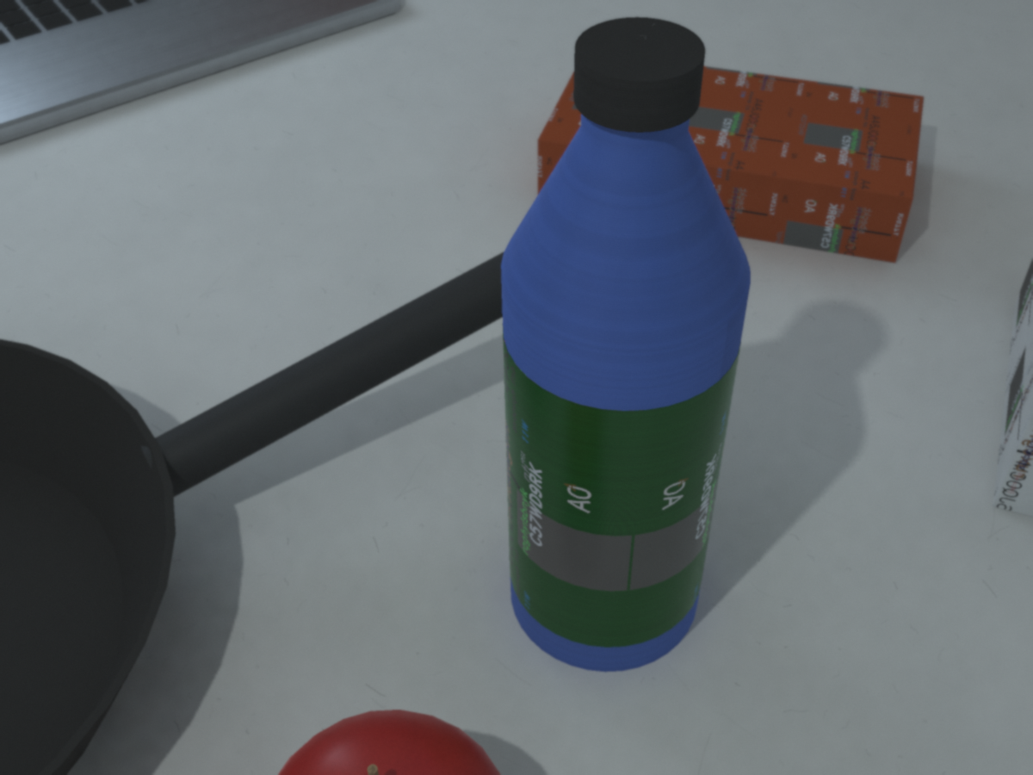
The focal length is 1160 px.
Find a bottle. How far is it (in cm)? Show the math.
Location: (620, 359)
Edges: (503, 347), (740, 341)
Size in pixels = sqrt((740 - 503)^2 + (347 - 341)^2) = 237 px
True size: about 6.4 cm
Depth = focal length * true size / size in pixels = 1160 * 6.4 / 237 = 31.3 cm
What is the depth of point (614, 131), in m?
0.27
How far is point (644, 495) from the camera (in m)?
0.33
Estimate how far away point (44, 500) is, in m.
0.44
